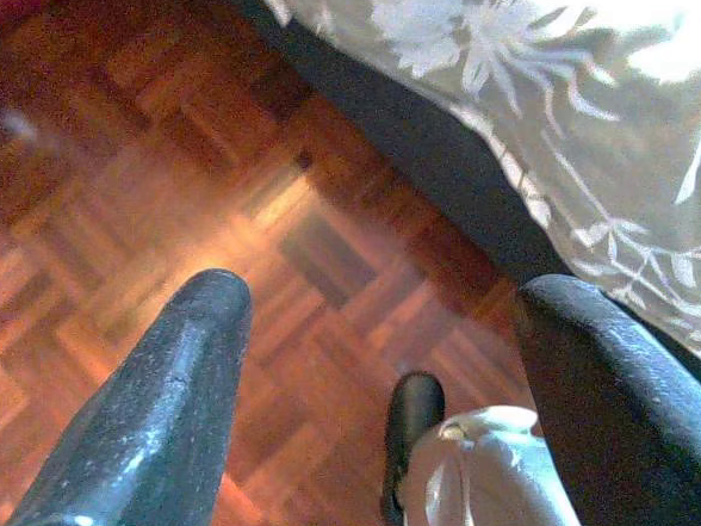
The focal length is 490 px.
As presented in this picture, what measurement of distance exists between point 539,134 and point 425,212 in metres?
0.33

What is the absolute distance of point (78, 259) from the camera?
663 mm

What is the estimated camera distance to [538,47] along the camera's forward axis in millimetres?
301

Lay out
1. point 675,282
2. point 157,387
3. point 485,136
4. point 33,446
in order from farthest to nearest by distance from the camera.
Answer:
point 33,446 > point 485,136 > point 675,282 > point 157,387

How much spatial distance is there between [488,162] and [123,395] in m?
0.43

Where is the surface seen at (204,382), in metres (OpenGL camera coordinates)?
(-0.021, -0.017, -0.068)

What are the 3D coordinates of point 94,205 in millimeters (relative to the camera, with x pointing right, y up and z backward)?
(-361, 81, -676)

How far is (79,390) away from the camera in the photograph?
63.4 centimetres

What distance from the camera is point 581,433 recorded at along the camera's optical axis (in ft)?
0.25

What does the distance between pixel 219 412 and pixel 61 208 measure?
720 millimetres

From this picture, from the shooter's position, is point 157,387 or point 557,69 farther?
point 557,69

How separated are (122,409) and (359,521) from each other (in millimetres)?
646

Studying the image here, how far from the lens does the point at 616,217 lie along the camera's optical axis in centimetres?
33.8

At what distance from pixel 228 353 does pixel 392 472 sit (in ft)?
1.87

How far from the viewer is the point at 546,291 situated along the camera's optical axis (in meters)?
0.09

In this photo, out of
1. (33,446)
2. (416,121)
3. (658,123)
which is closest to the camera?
(658,123)

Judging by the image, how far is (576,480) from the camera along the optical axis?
77 millimetres

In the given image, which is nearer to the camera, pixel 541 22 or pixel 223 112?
pixel 541 22

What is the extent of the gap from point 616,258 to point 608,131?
0.346 feet

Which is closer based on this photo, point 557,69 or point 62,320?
point 557,69

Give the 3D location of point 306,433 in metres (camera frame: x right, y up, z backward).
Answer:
(-0.058, -0.227, -0.635)

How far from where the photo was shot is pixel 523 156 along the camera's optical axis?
38.7cm

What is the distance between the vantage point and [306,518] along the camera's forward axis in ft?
2.03
